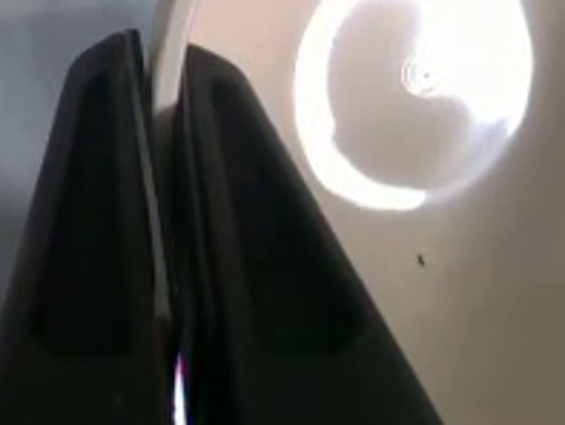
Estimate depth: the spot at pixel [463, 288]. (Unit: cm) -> 17.2
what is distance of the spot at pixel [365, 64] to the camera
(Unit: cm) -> 16.4
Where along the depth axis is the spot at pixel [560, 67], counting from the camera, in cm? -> 17.3
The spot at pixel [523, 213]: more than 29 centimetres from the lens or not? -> No
